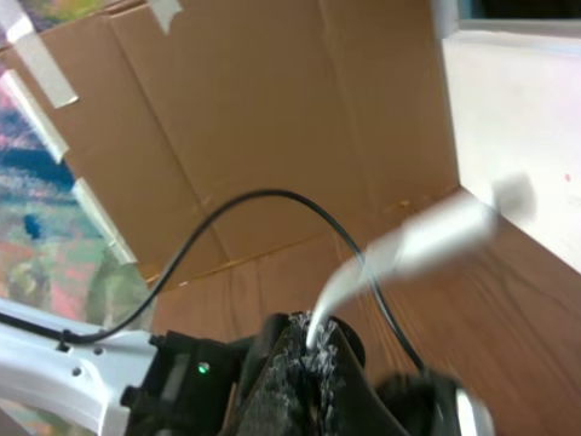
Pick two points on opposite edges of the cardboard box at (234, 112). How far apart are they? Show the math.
True size ≈ 81.1 cm
Endpoints: (66, 157), (439, 59)
Size in pixels = √((439 − 66)² + (157 − 59)²) = 386 px
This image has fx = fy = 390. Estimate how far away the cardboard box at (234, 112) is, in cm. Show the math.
Depth = focal length × true size / size in pixels = 390 × 81.1 / 386 = 81.9 cm
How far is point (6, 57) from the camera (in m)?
0.72
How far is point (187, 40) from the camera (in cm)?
74.4
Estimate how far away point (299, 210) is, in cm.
94.5
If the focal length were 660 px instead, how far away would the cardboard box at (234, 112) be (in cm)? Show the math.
Depth = focal length × true size / size in pixels = 660 × 81.1 / 386 = 138.7 cm
